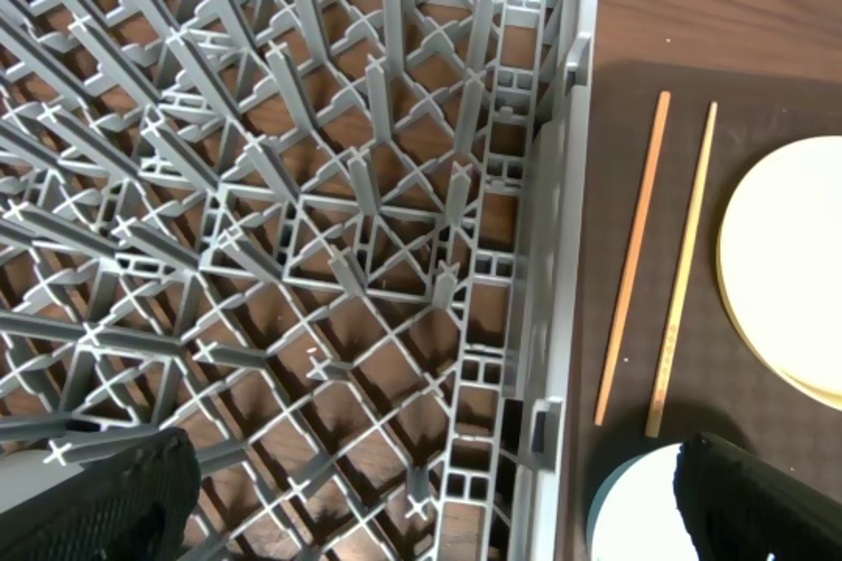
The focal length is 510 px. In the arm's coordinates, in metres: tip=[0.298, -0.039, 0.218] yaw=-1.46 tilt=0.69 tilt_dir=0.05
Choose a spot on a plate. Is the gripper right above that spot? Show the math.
Plate: pixel (831, 267)
Going straight down, the gripper lands at: (409, 419)
Error right in the image ≈ 0.285 m
Error up in the image ≈ 0.101 m
Image right, in the arm's axes = (cos(yaw), sin(yaw)) = (cos(-1.46), sin(-1.46)) = (0.111, -0.994)
Image up, in the arm's axes = (-sin(yaw), cos(yaw)) = (0.994, 0.111)
Move = error right · image right + error up · image up = 0.285 · (0.111, -0.994) + 0.101 · (0.994, 0.111) = (0.132, -0.272) m
Target = tip + move = (0.298, -0.039) + (0.132, -0.272) = (0.430, -0.311) m
Length of the move = √(0.132² + (-0.272)²) = 0.302 m
Lined up (within 0.02 m)? 0.302 ≥ 0.02, so no
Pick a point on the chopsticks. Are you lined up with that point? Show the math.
Chopsticks: pixel (685, 259)
Going straight down, the gripper lands at: (409, 419)
Error right in the image ≈ 0.183 m
Error up in the image ≈ 0.104 m
Image right, in the arm's axes = (cos(yaw), sin(yaw)) = (cos(-1.46), sin(-1.46)) = (0.111, -0.994)
Image up, in the arm's axes = (-sin(yaw), cos(yaw)) = (0.994, 0.111)
Move = error right · image right + error up · image up = 0.183 · (0.111, -0.994) + 0.104 · (0.994, 0.111) = (0.124, -0.170) m
Target = tip + move = (0.298, -0.039) + (0.124, -0.170) = (0.422, -0.209) m
Length of the move = √(0.124² + (-0.170)²) = 0.210 m
Lined up (within 0.02 m)? 0.210 ≥ 0.02, so no
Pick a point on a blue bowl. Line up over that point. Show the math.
Blue bowl: pixel (638, 507)
Going straight down, the gripper lands at: (409, 419)
Error right in the image ≈ 0.129 m
Error up in the image ≈ -0.047 m
Image right, in the arm's axes = (cos(yaw), sin(yaw)) = (cos(-1.46), sin(-1.46)) = (0.111, -0.994)
Image up, in the arm's axes = (-sin(yaw), cos(yaw)) = (0.994, 0.111)
Move = error right · image right + error up · image up = 0.129 · (0.111, -0.994) + (-0.047) · (0.994, 0.111) = (-0.032, -0.133) m
Target = tip + move = (0.298, -0.039) + (-0.032, -0.133) = (0.266, -0.172) m
Length of the move = √((-0.032)² + (-0.133)²) = 0.137 m
Lined up to begin with (within 0.02 m)? 0.137 ≥ 0.02, so no
